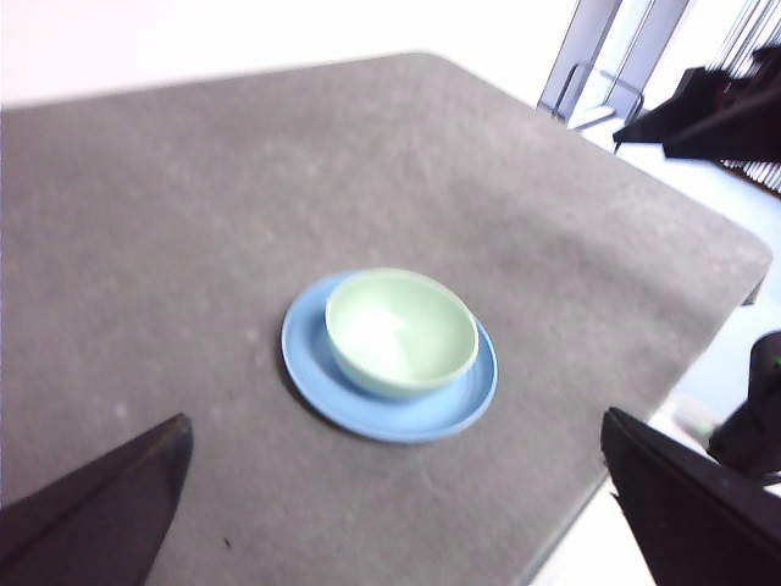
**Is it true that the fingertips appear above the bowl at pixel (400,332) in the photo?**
No.

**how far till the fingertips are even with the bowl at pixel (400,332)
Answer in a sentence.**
That'd be 39.0 cm.

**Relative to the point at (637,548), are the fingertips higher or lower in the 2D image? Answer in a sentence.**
The fingertips are higher in the 2D image.

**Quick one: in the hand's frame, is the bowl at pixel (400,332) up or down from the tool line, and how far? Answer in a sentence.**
The gripper should go 15.5 cm down.

